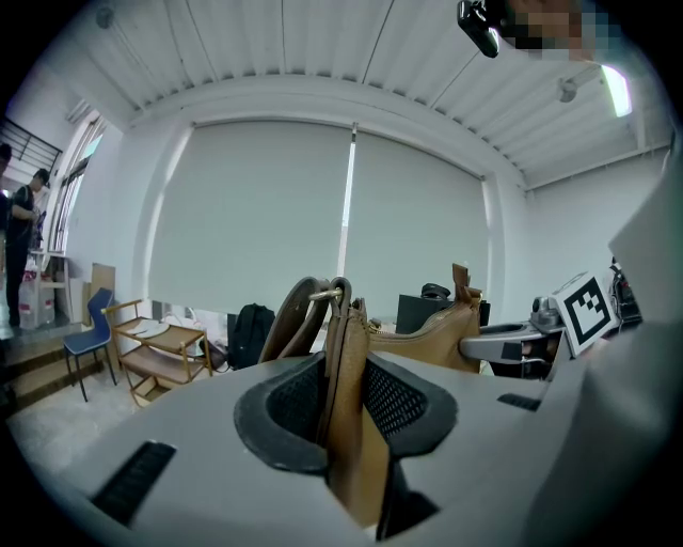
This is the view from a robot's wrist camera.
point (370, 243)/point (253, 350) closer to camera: point (253, 350)
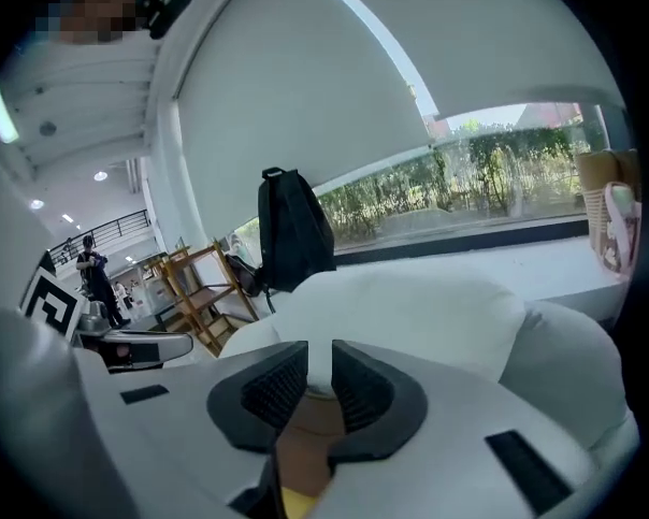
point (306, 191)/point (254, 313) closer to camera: point (306, 191)
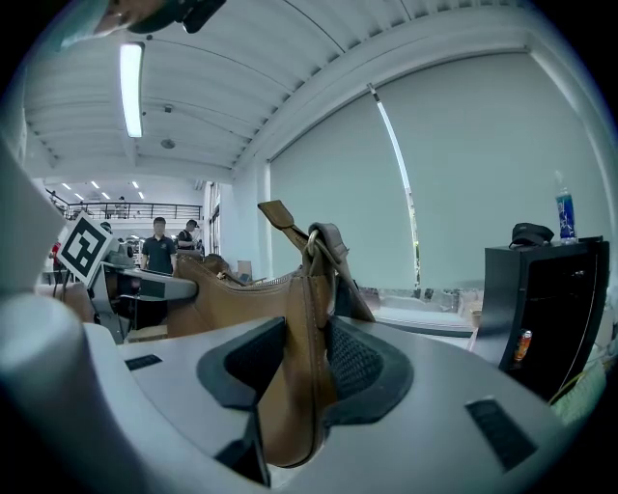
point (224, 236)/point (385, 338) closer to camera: point (385, 338)
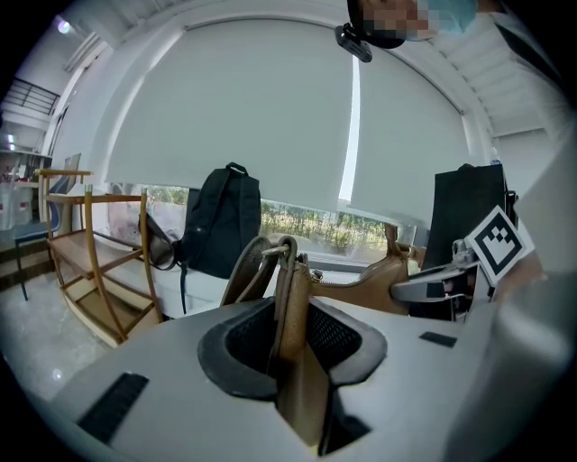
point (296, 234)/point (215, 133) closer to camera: point (215, 133)
